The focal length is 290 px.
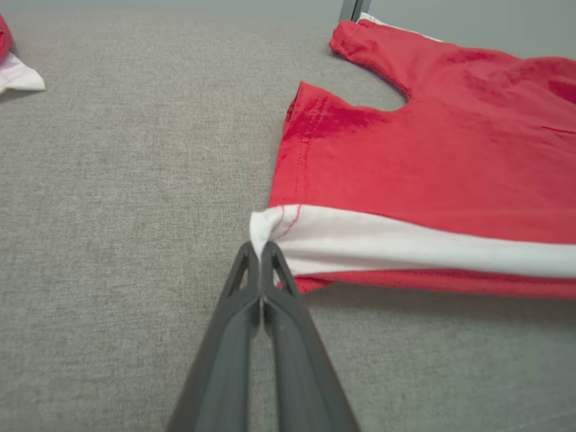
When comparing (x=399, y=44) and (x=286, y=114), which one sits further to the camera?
(x=399, y=44)

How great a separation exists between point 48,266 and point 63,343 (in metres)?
0.035

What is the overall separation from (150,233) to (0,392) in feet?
0.248

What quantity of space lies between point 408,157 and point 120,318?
173 millimetres

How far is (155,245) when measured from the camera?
0.125 metres

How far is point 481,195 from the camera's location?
0.170 m

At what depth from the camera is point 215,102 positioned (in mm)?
193

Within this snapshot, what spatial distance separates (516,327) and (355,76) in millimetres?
209

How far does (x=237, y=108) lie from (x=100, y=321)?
0.146 meters

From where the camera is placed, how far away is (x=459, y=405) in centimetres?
10.5

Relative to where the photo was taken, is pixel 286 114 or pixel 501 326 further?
pixel 286 114

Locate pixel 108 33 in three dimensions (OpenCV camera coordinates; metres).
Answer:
(-0.162, -0.166, 0.254)

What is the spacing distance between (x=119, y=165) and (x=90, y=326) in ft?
0.270

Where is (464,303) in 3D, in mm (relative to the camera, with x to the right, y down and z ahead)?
(79, 39, 133)

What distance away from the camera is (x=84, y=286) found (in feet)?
0.358

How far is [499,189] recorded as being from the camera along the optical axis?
0.175 meters

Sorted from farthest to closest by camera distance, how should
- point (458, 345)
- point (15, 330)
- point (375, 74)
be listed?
point (375, 74), point (458, 345), point (15, 330)

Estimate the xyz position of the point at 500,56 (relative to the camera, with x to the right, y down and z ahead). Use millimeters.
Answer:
(200, -150, 286)

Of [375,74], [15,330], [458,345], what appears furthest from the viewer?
[375,74]

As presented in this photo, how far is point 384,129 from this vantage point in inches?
7.65

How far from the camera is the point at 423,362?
114 mm

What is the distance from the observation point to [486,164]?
18.9 cm

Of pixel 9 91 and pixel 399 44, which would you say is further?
pixel 399 44
